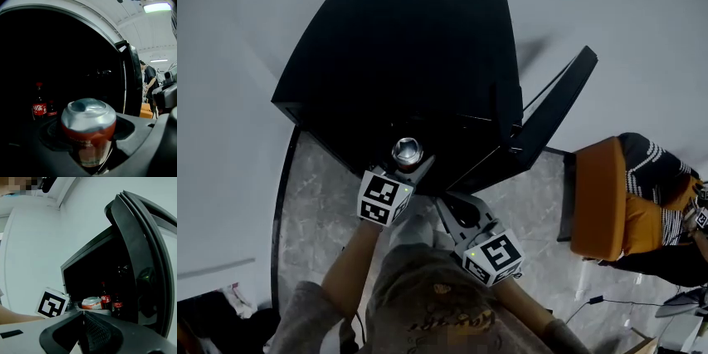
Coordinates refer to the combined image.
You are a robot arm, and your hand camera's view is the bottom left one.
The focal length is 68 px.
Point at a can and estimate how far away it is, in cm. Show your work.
Location: (91, 303)
Opposite edges: (81, 303), (101, 302)
Apparent size = √((101 - 81)² + (303 - 302)²) = 20 px
Real size ≈ 5.8 cm
Distance = focal length × real size / apparent size = 68 × 5.8 / 20 = 19.7 cm
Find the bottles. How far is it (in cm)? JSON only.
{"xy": [105, 294], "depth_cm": 38.4}
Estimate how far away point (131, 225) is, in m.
0.062
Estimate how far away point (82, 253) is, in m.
0.215
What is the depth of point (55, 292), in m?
0.145
